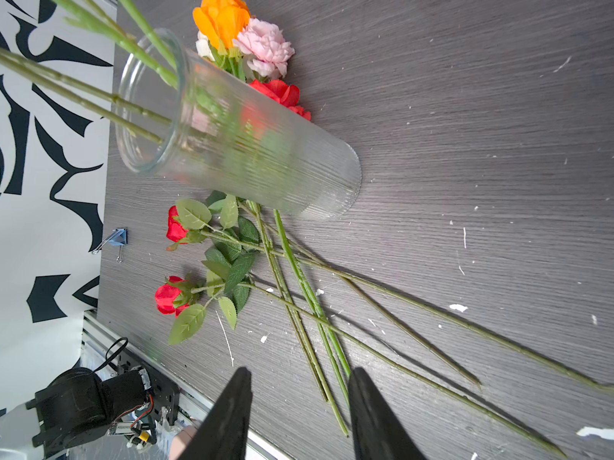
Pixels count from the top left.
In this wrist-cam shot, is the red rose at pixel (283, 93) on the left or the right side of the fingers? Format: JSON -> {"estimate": "left"}
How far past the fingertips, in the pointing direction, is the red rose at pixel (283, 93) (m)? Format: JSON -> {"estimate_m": 0.262}
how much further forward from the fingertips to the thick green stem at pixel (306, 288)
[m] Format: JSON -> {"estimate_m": 0.172}
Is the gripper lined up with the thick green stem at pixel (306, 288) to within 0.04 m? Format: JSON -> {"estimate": false}
